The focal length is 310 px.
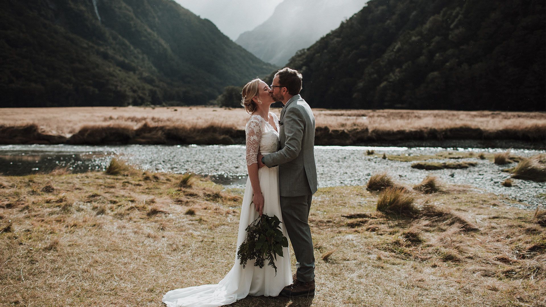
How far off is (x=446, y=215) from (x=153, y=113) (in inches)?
1518

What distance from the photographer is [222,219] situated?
22.2ft

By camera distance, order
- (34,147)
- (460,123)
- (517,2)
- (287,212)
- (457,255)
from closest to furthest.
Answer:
(287,212)
(457,255)
(34,147)
(460,123)
(517,2)

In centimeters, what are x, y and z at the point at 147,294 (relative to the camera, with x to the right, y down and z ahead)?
(-146, 164, 361)

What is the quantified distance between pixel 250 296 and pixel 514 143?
26605 millimetres

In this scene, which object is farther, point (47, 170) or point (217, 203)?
point (47, 170)

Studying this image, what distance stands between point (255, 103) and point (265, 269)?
6.36 ft

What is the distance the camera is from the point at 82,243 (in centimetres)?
484

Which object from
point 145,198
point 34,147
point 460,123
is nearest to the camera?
point 145,198

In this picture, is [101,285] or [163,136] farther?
[163,136]

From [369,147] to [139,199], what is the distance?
1854cm

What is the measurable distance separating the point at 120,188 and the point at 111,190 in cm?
58

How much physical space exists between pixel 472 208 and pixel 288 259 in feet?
18.5

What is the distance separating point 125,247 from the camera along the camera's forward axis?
4914 mm

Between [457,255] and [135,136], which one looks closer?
[457,255]

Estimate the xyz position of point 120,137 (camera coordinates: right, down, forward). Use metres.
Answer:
(-11.49, -1.21, 23.48)

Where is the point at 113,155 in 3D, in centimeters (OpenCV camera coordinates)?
(-931, 11, 1812)

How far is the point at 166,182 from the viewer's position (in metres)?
9.91

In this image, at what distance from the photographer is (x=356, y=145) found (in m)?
23.6

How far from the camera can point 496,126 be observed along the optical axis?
25188mm

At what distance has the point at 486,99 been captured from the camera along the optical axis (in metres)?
51.8

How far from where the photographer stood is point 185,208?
7.36m

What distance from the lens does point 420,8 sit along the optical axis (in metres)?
71.1
